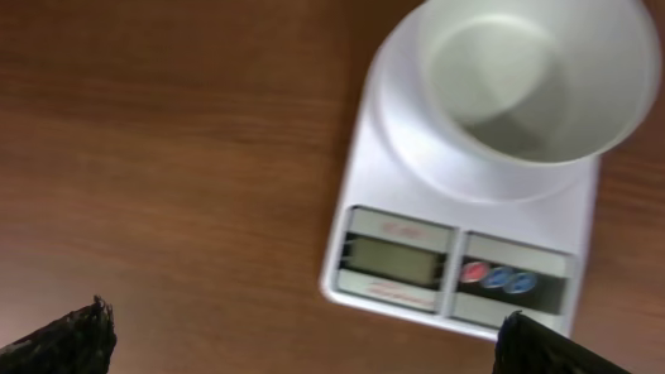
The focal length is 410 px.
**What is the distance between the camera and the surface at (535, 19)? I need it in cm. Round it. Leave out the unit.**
25

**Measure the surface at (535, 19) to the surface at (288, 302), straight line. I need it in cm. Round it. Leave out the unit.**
23

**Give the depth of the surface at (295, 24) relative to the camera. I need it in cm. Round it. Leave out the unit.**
31

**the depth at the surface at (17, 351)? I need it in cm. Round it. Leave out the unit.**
7

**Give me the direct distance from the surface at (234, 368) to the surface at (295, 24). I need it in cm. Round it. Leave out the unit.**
25

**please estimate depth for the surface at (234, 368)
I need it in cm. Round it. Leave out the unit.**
26

